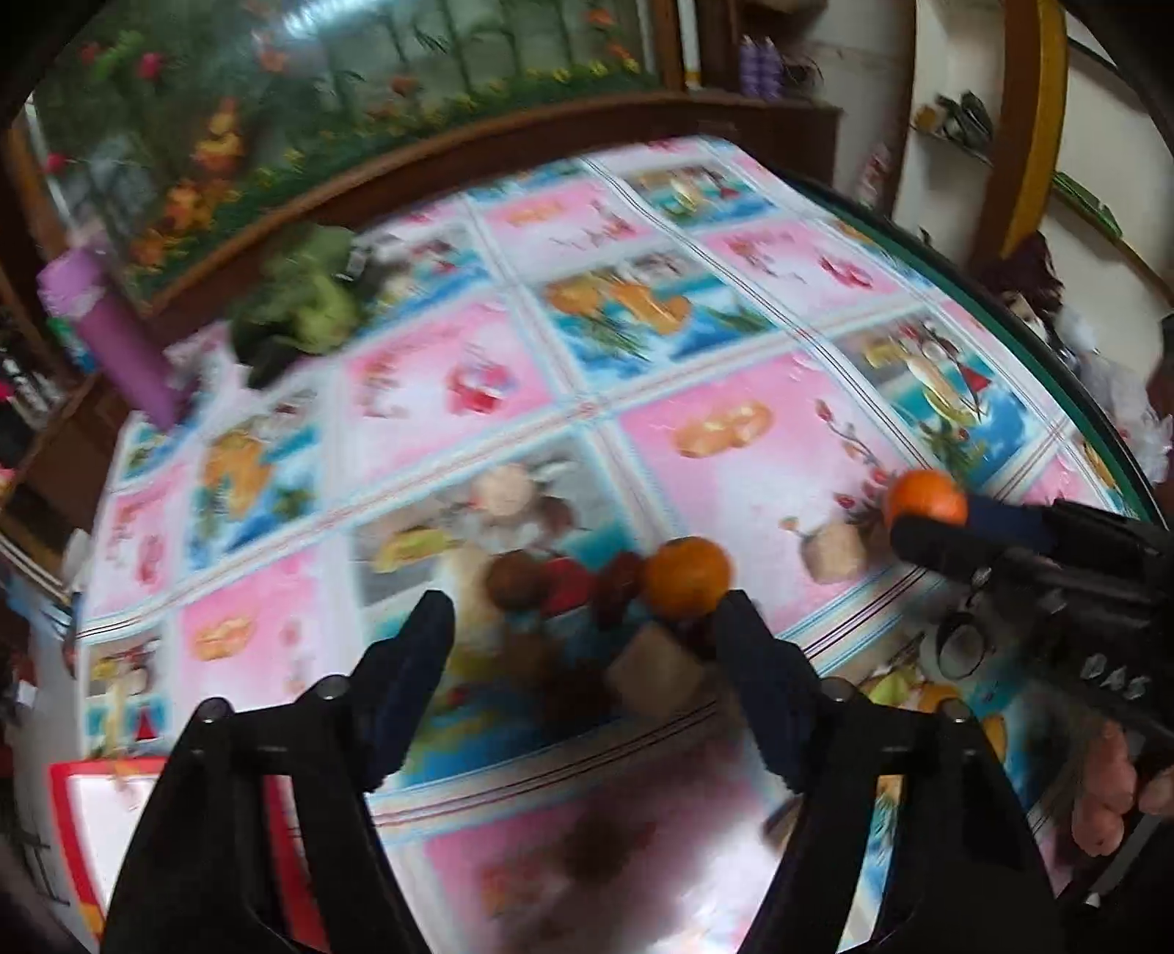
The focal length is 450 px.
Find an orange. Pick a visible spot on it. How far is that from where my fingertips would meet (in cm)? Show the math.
Where the fingertips would meet: at (580, 601), depth ≈ 13.1 cm
Orange: at (687, 574), depth ≈ 14.1 cm
Ahead = object depth - fingertip depth = 14.1 - 13.1 = 1.0 cm
Right of the fingertips ≈ 3.4 cm
Down from the fingertips ≈ -0.6 cm
Total distance = √(ahead² + right² + down²) = √(1.0² + 3.4² + (-0.6)²) = 3.6 cm
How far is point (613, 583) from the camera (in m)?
0.159
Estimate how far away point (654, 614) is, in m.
0.160
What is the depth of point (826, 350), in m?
0.225
